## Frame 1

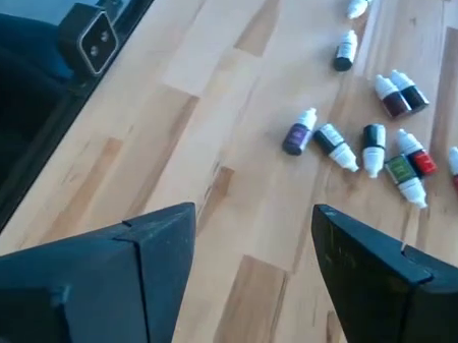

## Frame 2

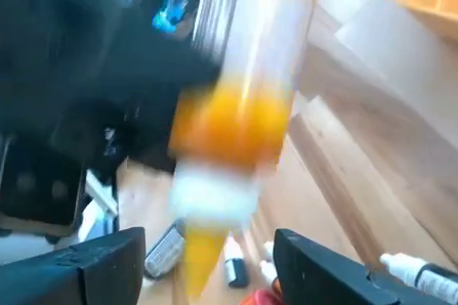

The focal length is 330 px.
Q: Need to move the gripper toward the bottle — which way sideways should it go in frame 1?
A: right
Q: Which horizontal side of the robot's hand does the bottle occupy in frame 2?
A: right
